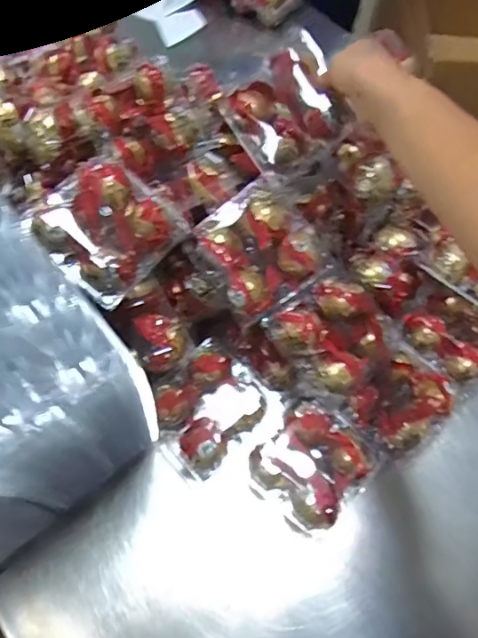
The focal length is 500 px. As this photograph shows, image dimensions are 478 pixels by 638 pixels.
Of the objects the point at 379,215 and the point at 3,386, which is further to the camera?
the point at 379,215

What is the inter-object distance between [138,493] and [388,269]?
36.6 cm

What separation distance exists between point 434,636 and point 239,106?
22.50 inches

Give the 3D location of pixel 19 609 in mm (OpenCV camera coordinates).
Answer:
(-209, 276, 476)

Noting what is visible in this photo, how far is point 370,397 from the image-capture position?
0.522m

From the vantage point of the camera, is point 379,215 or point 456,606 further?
point 379,215

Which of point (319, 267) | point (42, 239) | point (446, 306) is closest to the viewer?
point (42, 239)

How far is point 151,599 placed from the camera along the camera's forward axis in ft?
1.621

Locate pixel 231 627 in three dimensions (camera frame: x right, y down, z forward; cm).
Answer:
(-0.7, 29.7, 48.1)

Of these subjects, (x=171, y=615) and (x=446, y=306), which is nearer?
(x=171, y=615)

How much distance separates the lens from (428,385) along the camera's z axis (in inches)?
21.30

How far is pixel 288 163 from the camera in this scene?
20.99 inches

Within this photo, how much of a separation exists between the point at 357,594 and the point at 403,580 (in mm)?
51

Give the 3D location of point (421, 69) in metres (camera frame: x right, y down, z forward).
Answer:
(0.296, -0.404, 0.811)

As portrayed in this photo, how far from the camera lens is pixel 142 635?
480 mm

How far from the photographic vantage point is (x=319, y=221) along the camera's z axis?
0.558 m

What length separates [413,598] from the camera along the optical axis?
19.78 inches

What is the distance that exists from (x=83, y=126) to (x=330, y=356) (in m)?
0.365

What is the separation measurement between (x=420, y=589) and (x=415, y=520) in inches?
2.57

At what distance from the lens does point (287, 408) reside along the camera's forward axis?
529 mm

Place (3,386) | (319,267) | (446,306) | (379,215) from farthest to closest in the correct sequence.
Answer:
1. (379,215)
2. (446,306)
3. (319,267)
4. (3,386)

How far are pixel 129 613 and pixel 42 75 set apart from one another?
25.03 inches

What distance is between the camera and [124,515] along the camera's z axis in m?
0.527
